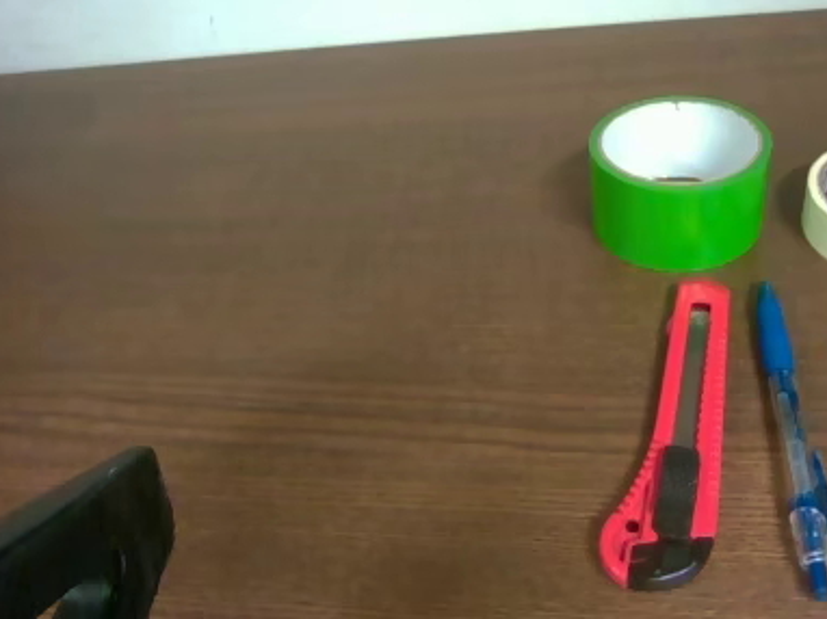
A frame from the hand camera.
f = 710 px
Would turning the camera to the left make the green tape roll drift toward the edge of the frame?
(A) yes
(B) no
(A)

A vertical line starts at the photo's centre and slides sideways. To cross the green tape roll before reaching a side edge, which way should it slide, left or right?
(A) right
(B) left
(A)

